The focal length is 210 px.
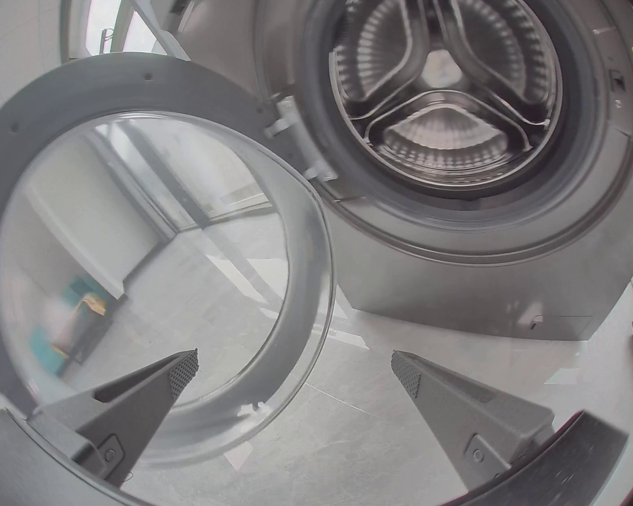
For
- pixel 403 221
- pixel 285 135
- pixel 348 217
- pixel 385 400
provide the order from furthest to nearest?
pixel 385 400, pixel 348 217, pixel 403 221, pixel 285 135

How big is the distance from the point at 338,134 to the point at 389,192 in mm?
104

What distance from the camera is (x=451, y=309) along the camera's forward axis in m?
0.374

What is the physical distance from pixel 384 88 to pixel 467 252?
1.277 ft

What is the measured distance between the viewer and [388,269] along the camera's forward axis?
384 mm

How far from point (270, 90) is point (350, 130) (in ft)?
0.418

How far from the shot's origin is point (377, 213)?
12.22 inches

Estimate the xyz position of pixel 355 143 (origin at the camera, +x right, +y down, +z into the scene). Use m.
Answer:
(0.060, -0.160, 0.289)

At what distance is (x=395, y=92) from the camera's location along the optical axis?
1.263 ft

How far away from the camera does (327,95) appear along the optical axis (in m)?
0.222

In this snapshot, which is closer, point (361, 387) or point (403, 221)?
point (403, 221)

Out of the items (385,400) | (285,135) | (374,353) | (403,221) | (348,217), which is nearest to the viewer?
(285,135)

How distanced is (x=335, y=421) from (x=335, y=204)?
455 millimetres

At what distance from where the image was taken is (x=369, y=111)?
44.7 cm

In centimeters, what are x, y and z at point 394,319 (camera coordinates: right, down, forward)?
(20.3, 17.2, 52.3)

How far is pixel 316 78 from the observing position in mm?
197

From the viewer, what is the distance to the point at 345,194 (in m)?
0.313

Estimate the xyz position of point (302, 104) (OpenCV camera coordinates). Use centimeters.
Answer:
(-1.3, -18.7, 22.8)

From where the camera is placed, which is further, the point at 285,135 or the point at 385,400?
the point at 385,400

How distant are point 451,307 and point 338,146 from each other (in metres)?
0.356

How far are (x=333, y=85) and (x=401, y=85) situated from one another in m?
0.267

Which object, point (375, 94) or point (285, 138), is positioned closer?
point (285, 138)

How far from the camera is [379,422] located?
0.358m
